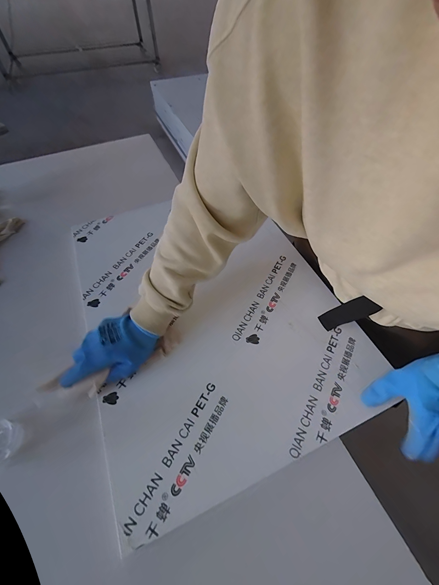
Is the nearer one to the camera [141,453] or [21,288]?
[141,453]

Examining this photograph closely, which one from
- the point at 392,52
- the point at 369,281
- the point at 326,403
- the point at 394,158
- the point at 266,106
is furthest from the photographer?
the point at 326,403

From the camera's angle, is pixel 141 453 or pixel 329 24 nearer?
pixel 329 24

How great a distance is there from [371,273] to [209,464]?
0.33 meters

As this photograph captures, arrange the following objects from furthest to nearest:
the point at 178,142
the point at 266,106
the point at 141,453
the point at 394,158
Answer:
the point at 178,142
the point at 141,453
the point at 266,106
the point at 394,158

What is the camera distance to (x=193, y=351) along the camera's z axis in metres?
0.45

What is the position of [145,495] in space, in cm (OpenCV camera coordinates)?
(-9.9, 27.1, 34.6)

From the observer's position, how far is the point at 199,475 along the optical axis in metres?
0.36

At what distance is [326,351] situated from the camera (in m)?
0.45

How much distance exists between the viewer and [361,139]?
0.618 ft

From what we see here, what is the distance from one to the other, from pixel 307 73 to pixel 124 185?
1.09m

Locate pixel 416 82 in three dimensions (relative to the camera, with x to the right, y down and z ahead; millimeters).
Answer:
(117, -124, 149)

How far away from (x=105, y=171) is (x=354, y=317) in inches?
38.81

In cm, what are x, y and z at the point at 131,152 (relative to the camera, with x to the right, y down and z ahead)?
(-34.9, -55.9, 100.8)

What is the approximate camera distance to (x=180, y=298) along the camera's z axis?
1.326 ft

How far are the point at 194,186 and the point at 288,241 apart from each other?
0.32 meters

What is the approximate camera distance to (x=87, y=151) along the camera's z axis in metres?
0.86

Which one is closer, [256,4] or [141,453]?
[256,4]

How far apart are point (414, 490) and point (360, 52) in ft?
5.96

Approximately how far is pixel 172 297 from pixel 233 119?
0.818 feet

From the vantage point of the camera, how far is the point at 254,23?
0.561 feet

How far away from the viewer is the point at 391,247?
0.22 metres

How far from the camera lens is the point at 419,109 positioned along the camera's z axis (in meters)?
0.15
